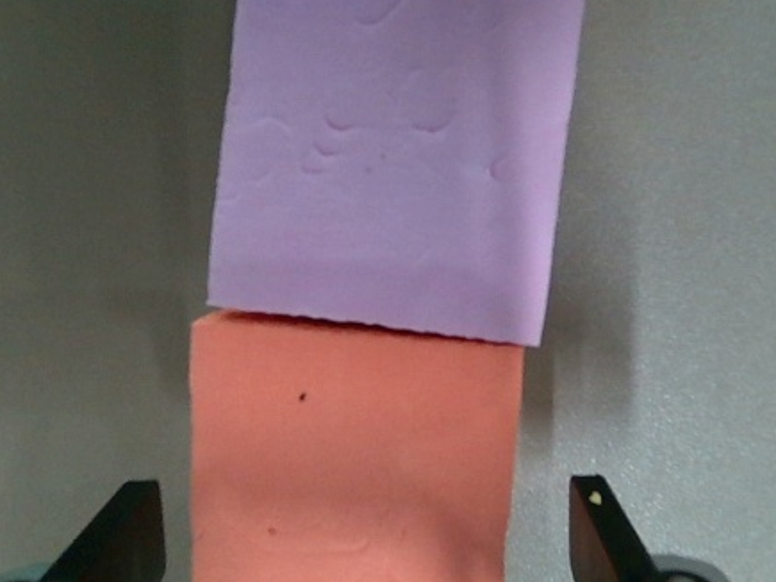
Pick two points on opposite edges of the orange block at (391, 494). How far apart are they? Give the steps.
Real size ≈ 5.7 cm
Opposite edges: (191, 484), (510, 500)
Size in pixels = √((510 − 191)² + (500 − 484)²) = 319 px
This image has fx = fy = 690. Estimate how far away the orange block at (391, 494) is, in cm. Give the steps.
Depth = focal length × real size ÷ size in pixels = 690 × 5.7 ÷ 319 = 12.3 cm
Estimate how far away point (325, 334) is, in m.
0.121
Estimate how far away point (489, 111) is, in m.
0.116
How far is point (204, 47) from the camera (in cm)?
18.1
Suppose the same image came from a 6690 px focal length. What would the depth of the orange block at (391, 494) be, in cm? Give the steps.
Depth = focal length × real size ÷ size in pixels = 6690 × 5.7 ÷ 319 = 119.5 cm
